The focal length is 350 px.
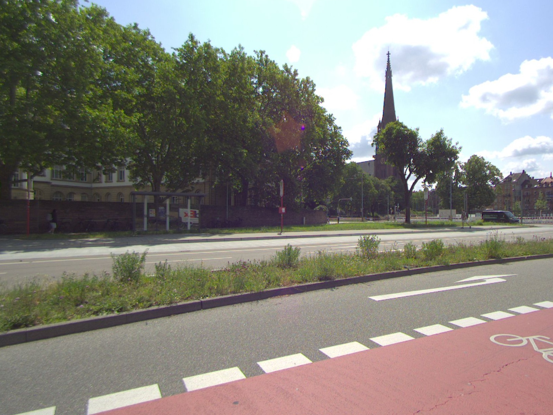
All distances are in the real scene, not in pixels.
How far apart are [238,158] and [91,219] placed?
11.9 meters

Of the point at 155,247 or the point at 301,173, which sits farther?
the point at 301,173

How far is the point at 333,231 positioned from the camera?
2355 centimetres

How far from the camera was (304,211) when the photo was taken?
53.1m

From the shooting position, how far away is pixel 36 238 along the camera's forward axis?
709 inches

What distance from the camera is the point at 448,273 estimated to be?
762 cm

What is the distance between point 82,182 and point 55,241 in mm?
52972

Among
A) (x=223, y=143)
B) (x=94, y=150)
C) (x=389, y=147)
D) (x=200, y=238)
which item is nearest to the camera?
(x=200, y=238)

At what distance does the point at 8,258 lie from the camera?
1300cm

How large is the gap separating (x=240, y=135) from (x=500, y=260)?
2727cm

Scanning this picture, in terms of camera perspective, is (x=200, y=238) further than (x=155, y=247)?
Yes

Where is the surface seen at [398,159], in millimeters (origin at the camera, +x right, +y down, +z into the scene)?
(13226, -4990, 36663)

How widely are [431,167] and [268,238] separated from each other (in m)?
23.1

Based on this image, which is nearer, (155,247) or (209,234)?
(155,247)

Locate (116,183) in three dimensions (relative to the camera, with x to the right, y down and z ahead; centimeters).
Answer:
(-2731, -401, 6183)

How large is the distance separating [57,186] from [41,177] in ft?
19.4

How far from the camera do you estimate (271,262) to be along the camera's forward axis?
8.19 meters

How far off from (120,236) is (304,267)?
15018 millimetres

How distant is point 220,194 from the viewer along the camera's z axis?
5599 cm

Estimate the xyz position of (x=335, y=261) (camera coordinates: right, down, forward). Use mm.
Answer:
(1404, 1224, 8083)

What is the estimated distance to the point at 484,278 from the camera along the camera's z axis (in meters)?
7.29

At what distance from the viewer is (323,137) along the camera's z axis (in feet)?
154

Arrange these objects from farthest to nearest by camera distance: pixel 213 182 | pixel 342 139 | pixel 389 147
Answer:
pixel 342 139 > pixel 213 182 > pixel 389 147
